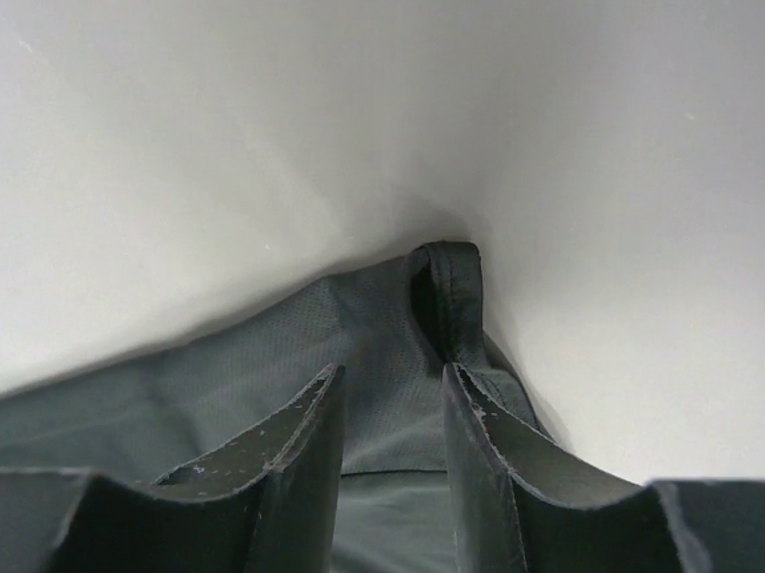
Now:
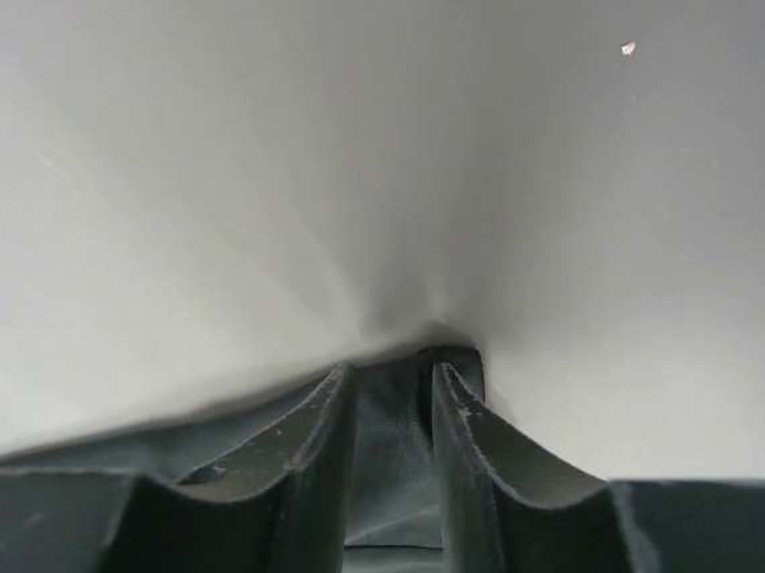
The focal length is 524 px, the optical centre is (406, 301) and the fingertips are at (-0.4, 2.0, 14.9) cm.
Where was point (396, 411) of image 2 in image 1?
[391, 315]
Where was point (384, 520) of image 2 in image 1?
[378, 435]
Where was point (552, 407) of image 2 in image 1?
[558, 319]
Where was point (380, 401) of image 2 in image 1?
[374, 306]
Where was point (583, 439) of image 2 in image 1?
[588, 358]
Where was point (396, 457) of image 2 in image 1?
[389, 360]
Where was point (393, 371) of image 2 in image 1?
[387, 273]
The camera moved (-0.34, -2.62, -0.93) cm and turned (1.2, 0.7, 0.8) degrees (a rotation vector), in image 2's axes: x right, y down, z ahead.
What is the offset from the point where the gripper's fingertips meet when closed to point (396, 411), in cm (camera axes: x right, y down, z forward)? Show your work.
Same point in image 1: (391, 315)
Lens distortion: small
Without the rotation = (391, 315) rotated by (-1.2, -0.7, -0.8) degrees = (385, 326)
Parallax in y = 326 − 411 = -85 px
Pixels from centre = 326 − 301 = 25 px
Depth = (focal length × move down − pixels from centre × move ahead) ÷ parallax = (524 × (-2.62) − 25 × (-0.93)) ÷ (-85) = (-1372.88 − (-23.25)) ÷ (-85) = -1349.63 ÷ (-85) = 15.9 cm
Right of the camera = (x − centre x) × depth ÷ focal length = (396 − 406) × 15.9 ÷ 524 = -0.3 cm
Down from the camera = (y − centre y) × depth ÷ focal length = (411 − 301) × 15.9 ÷ 524 = 3.3 cm
From the fingertips = (right, down, depth) − fingertips = (-0.3, 3.3, 15.9) − (-0.4, 2.0, 14.9) = (0.1, 1.3, 1.0) cm
Would closing now pinch that exact spot? maybe
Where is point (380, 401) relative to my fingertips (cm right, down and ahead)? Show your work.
Same point in image 1: (374, 306)
Lens distortion: small
Without the rotation = (374, 306) rotated by (-1.2, -0.7, -0.8) degrees = (368, 317)
Parallax in y = 317 − 401 = -84 px
Pixels from centre = 317 − 301 = 16 px
Depth = (focal length × move down − pixels from centre × move ahead) ÷ parallax = (524 × (-2.62) − 16 × (-0.93)) ÷ (-84) = (-1372.88 − (-14.88)) ÷ (-84) = -1358 ÷ (-84) = 16.2 cm
Right of the camera = (x − centre x) × depth ÷ focal length = (380 − 406) × 16.2 ÷ 524 = -0.8 cm
Down from the camera = (y − centre y) × depth ÷ focal length = (401 − 301) × 16.2 ÷ 524 = 3.1 cm
From the fingertips = (right, down, depth) − fingertips = (-0.8, 3.1, 16.2) − (-0.4, 2.0, 14.9) = (-0.4, 1.1, 1.3) cm
Would closing now pinch that exact spot? maybe
